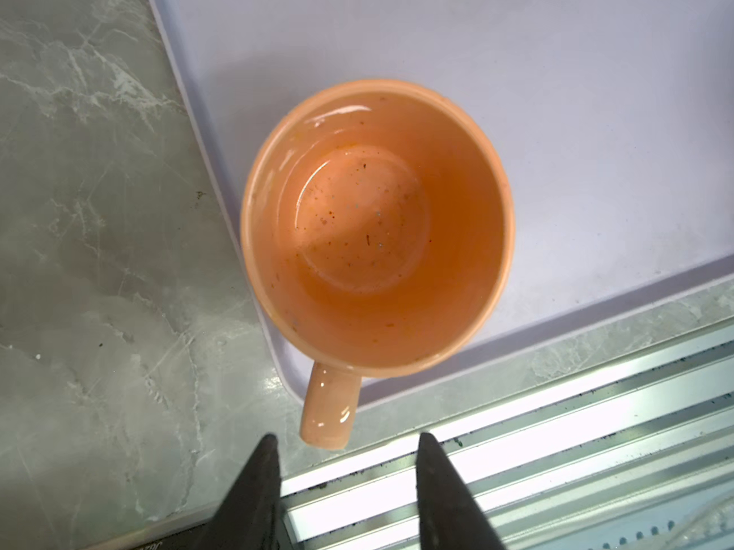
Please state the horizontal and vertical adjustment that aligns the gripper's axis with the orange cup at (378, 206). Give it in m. Right by 0.015 meters; up by 0.011 meters.
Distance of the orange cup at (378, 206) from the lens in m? 0.202 meters.
